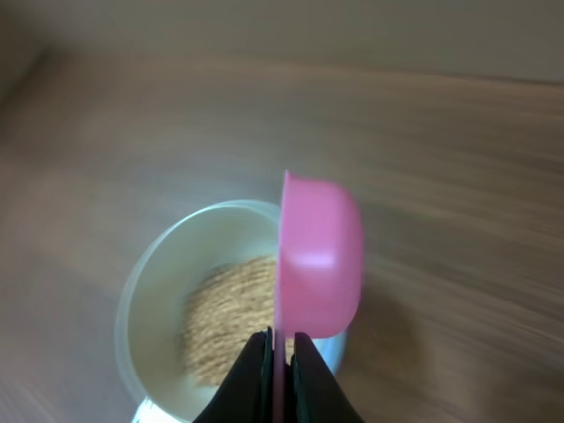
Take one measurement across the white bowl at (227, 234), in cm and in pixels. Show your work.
Real size ~ 16.1 cm
Edges: (143, 399), (230, 201)
Size in pixels = sqrt((230 - 143)**2 + (399 - 201)**2) = 216 px
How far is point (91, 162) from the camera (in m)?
0.592
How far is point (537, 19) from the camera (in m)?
0.337
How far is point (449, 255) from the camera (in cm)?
34.0
